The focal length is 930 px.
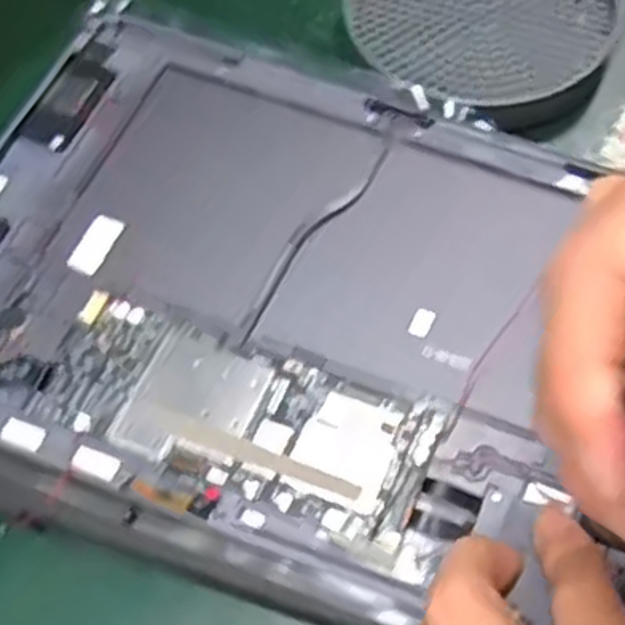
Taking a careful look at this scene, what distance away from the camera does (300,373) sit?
0.305 metres

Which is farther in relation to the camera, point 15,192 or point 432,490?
point 15,192

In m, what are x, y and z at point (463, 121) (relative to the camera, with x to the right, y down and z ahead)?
(0.056, -0.071, 0.343)

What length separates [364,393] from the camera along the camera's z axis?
30.2 centimetres

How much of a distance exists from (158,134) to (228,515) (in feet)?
0.477

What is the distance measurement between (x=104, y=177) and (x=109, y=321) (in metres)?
0.056

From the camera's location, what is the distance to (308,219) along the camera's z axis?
336 mm

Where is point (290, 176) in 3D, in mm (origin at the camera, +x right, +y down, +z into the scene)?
(-7, -50, 343)

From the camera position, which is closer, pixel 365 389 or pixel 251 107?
pixel 365 389

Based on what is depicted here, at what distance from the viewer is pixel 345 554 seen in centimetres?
27.7

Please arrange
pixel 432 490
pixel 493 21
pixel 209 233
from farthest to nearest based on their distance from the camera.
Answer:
pixel 493 21 > pixel 209 233 > pixel 432 490

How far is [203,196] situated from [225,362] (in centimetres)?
6.8

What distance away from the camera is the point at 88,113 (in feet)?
1.164

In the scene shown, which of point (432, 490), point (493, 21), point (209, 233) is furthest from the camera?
point (493, 21)

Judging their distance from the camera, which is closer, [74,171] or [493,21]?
[74,171]

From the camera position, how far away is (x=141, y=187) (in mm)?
342

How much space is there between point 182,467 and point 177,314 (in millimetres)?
52

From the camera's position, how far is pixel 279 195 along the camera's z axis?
1.119 ft

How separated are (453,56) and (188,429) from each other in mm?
193

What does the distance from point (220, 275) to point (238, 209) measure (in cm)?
2.7

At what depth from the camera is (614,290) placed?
0.160 metres

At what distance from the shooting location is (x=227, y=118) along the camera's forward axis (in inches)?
13.92

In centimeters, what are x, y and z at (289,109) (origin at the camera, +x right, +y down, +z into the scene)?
(-0.8, -7.6, 35.2)
